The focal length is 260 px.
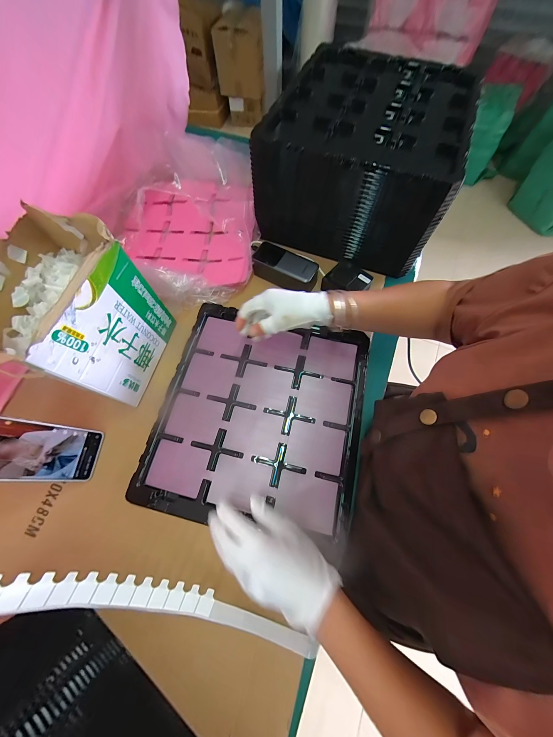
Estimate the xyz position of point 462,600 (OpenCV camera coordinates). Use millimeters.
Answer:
(153, 191, 212)

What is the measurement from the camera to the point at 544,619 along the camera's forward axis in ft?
0.573

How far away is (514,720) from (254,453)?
1.091 ft

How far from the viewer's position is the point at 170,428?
44.0 centimetres

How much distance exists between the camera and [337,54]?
1.778 ft

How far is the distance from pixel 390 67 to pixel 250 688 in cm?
107.9

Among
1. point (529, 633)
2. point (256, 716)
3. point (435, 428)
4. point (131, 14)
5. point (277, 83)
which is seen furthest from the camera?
point (277, 83)

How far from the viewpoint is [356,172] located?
40.8cm

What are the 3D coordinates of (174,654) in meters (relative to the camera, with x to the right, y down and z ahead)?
(-0.138, 0.386, 0.348)

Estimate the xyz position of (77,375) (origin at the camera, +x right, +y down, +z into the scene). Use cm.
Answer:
(-25.1, 0.9, 32.5)

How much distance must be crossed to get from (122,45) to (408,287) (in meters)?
0.636

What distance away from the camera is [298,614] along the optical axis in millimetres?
279

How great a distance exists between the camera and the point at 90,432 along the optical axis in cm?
42.1

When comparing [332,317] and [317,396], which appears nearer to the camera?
[332,317]

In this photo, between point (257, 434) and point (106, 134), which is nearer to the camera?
point (257, 434)

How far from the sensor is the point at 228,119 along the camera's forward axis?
1916mm

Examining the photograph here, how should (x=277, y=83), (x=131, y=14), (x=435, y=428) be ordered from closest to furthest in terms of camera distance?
1. (x=435, y=428)
2. (x=131, y=14)
3. (x=277, y=83)

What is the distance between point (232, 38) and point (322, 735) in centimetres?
309.6

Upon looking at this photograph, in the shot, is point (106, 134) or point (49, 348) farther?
point (106, 134)

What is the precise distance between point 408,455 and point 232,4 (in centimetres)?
274.1

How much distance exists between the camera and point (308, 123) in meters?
0.451

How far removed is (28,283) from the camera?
357 mm

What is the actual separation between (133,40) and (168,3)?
13.7cm
